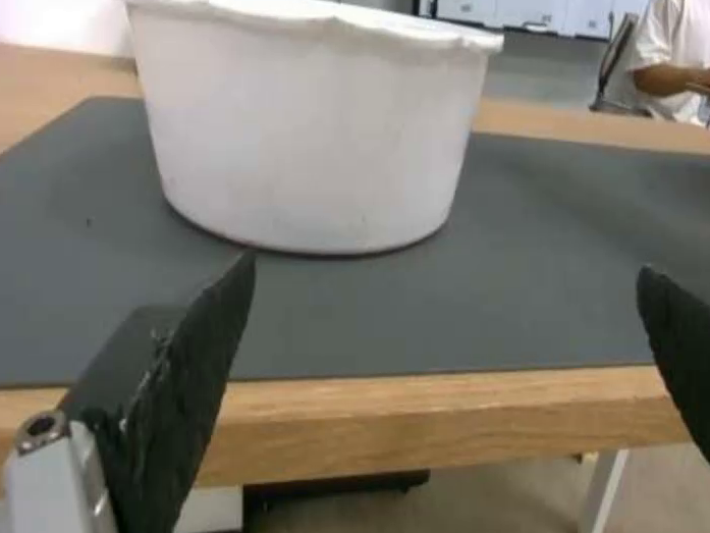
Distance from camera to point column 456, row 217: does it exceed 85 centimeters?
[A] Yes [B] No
[B]
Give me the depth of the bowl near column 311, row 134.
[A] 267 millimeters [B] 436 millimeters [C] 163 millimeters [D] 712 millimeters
[A]
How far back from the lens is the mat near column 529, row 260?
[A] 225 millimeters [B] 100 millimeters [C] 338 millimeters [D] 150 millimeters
[C]
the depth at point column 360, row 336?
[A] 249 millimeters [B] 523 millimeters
[A]
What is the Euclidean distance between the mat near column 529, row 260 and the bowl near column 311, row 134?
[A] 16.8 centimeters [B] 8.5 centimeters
[A]
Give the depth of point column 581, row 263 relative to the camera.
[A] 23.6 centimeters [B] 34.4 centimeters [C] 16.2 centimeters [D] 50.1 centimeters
[B]
